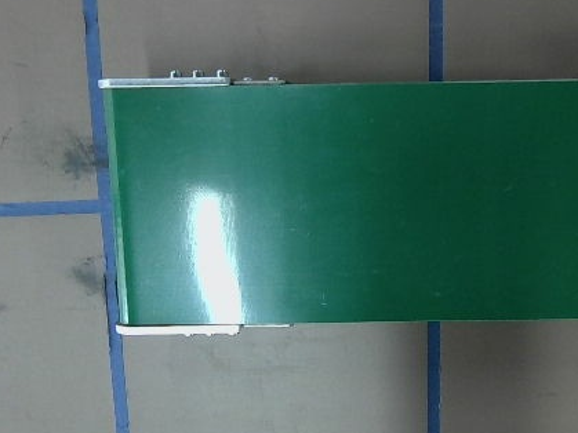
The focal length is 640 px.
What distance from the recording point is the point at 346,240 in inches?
15.89

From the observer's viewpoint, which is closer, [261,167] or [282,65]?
[261,167]

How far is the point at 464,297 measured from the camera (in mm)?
398

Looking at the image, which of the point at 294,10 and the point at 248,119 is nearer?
the point at 248,119

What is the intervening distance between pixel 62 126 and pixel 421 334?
12.02 inches

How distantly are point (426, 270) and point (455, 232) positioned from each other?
0.100 feet

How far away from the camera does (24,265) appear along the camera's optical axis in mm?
498

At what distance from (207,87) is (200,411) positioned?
0.25m

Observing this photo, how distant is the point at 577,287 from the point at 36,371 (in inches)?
15.82

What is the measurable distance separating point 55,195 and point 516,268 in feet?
1.09

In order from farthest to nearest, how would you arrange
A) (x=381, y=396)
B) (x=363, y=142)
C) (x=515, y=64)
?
(x=381, y=396) > (x=515, y=64) > (x=363, y=142)

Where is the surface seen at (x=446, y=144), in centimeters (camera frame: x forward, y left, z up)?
(39.0, -9.7, 4.5)

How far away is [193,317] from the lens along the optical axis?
417 millimetres

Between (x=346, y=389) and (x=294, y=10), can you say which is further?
(x=346, y=389)

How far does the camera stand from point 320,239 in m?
0.41

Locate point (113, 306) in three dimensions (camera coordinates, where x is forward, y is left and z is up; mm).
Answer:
(495, 132, -69)

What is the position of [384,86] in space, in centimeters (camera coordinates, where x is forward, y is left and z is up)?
(38.8, -5.8, 8.0)

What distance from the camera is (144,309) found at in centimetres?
42.0

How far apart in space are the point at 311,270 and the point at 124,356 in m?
0.18

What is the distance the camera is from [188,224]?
41.2cm

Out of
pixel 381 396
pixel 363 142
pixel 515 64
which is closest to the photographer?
pixel 363 142

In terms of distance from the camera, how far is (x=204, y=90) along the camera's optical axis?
15.66 inches

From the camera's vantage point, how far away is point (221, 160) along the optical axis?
0.41 m
